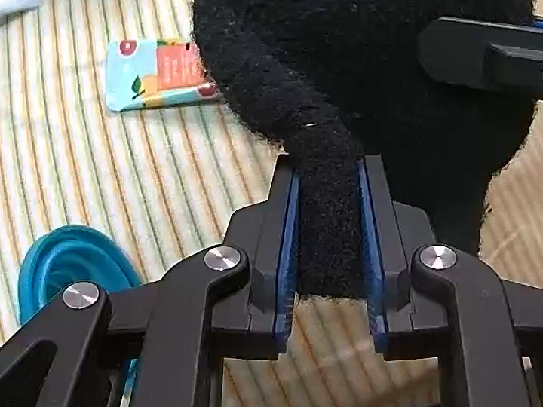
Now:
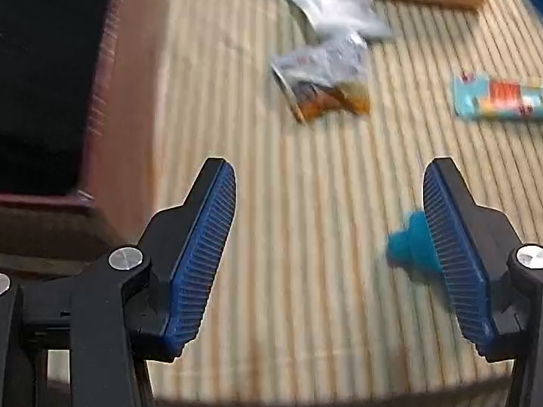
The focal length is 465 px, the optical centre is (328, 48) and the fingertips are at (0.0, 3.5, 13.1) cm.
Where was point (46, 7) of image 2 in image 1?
out of view
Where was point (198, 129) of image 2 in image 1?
out of view
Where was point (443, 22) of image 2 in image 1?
out of view
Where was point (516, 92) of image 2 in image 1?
[196, 58]
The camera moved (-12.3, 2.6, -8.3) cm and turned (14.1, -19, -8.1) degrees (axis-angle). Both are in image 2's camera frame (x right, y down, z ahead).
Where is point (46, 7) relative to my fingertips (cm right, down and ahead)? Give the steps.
Match in image 1: out of view, so can't triangulate
Depth ≈ 27.7 cm
Right of the camera ≈ -19.5 cm
Down from the camera ≈ -2.8 cm
Offset = (right, down, depth) - fingertips = (-19.5, -2.8, 27.7) - (0.0, 3.5, 13.1) = (-19.5, -6.3, 14.6) cm
Would closing now pinch that exact spot? no
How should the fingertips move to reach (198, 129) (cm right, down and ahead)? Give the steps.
Match in image 1: out of view, so can't triangulate
Depth ≈ 26.3 cm
Right of the camera ≈ -7.6 cm
Down from the camera ≈ 4.8 cm
Offset = (right, down, depth) - fingertips = (-7.6, 4.8, 26.3) - (0.0, 3.5, 13.1) = (-7.6, 1.3, 13.2) cm
Would closing now pinch that exact spot? no
